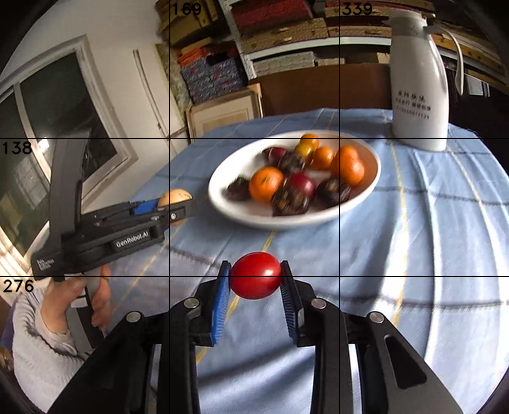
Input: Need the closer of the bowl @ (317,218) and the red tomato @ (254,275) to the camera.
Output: The red tomato.
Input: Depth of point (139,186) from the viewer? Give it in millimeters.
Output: 1193 mm.
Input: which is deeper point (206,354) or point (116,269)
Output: Point (116,269).
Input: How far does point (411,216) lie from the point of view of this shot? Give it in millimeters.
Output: 184 mm.
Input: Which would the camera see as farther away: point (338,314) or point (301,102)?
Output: Point (301,102).
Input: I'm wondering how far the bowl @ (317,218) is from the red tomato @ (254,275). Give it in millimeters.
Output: 103 mm.
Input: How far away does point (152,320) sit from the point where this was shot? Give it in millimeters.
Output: 69 mm.
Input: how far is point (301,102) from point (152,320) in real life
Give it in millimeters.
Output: 1271 mm.
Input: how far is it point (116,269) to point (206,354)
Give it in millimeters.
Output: 238 mm.
